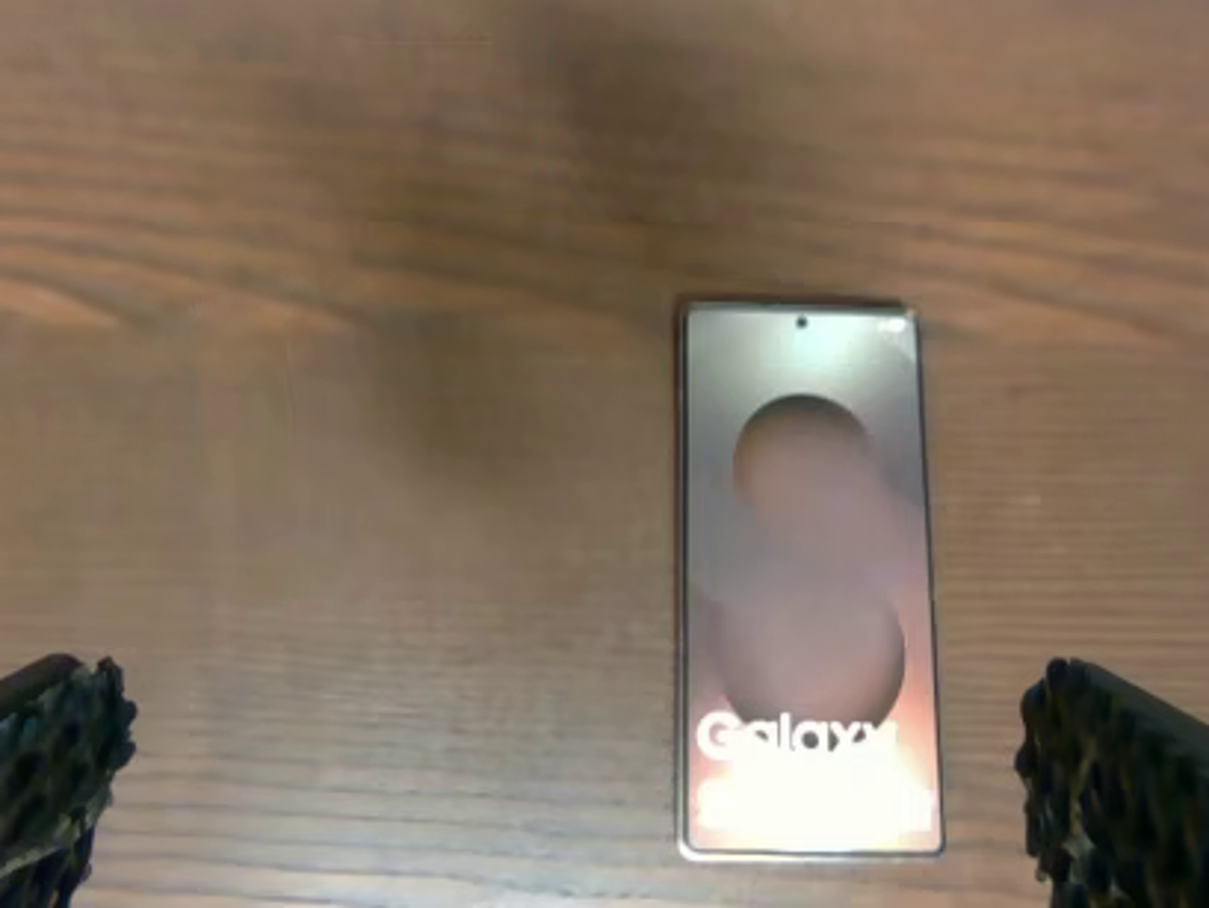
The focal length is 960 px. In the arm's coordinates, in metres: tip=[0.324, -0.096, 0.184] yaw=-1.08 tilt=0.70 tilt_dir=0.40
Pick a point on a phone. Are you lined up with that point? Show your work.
Phone: pixel (808, 569)
Going straight down, the gripper lands at: (515, 648)
Gap right in the image ≈ 0.087 m
Gap up in the image ≈ 0.024 m
Image right, in the arm's axes = (cos(yaw), sin(yaw)) = (cos(-1.08), sin(-1.08)) = (0.471, -0.882)
Image up, in the arm's axes = (-sin(yaw), cos(yaw)) = (0.882, 0.471)
Move = gap right · image right + gap up · image up = 0.087 · (0.471, -0.882) + 0.024 · (0.882, 0.471) = (0.062, -0.065) m
Target = tip + move = (0.324, -0.096) + (0.062, -0.065) = (0.386, -0.161) m
Length of the move = √(0.062² + (-0.065)²) = 0.090 m
Lined up (within 0.02 m)? 0.090 ≥ 0.02, so no
